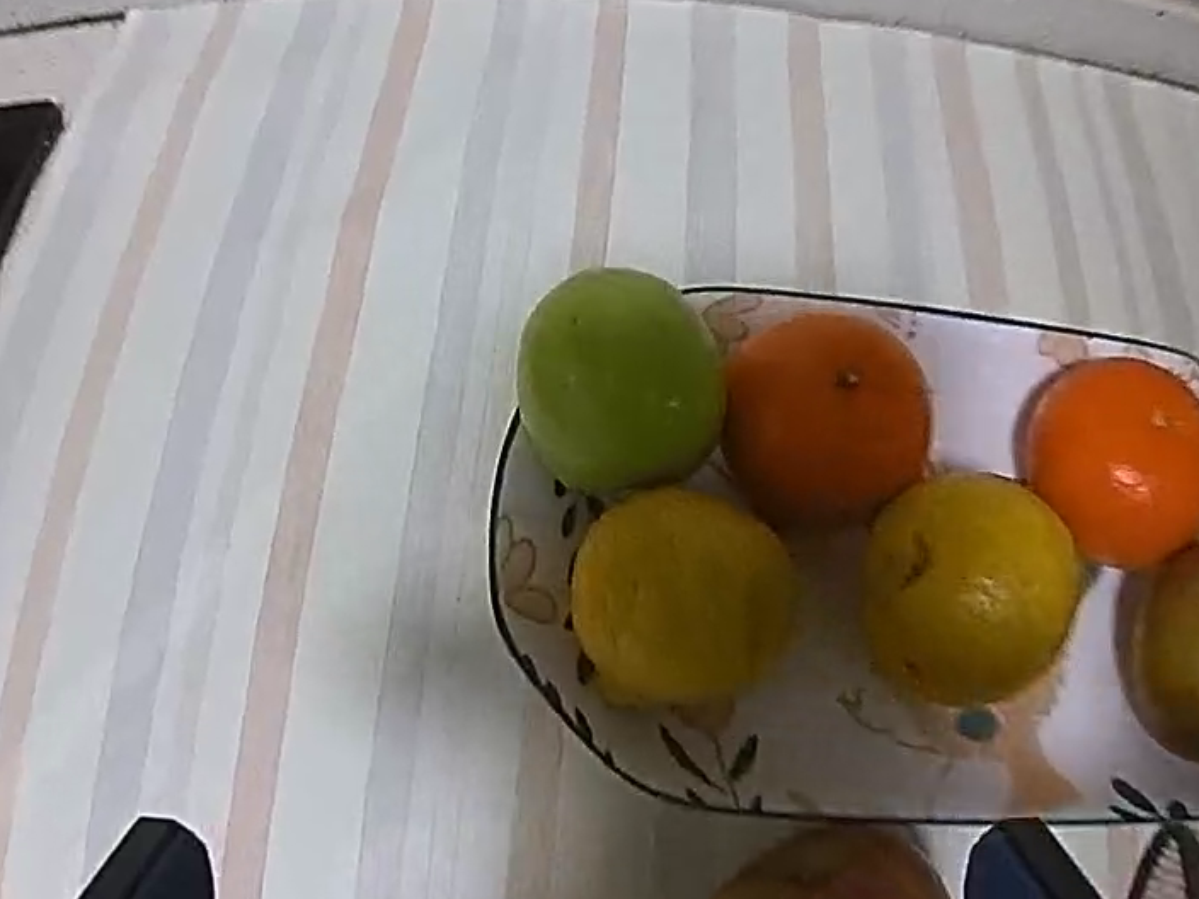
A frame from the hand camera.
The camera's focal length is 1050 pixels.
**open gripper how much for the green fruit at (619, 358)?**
2.1 in

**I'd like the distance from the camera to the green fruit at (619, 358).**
10.3 in

